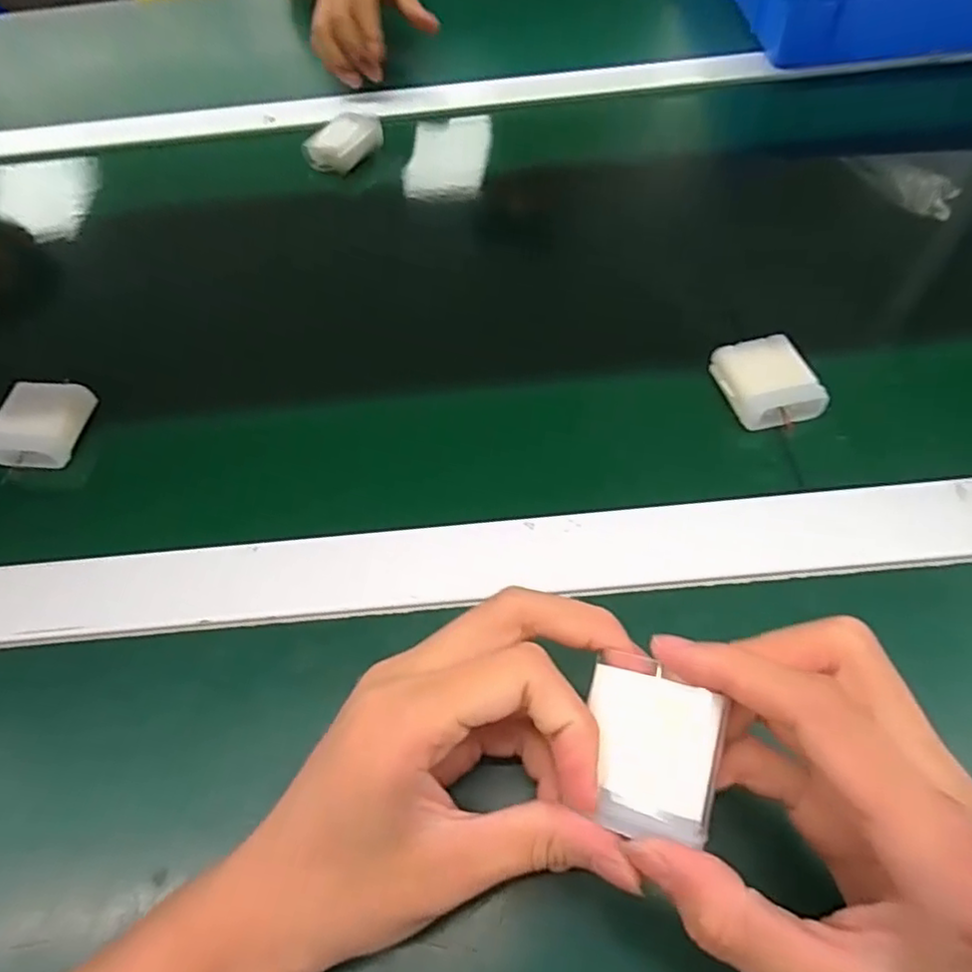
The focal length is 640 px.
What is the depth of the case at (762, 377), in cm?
34.1
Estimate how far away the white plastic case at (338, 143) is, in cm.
50.3
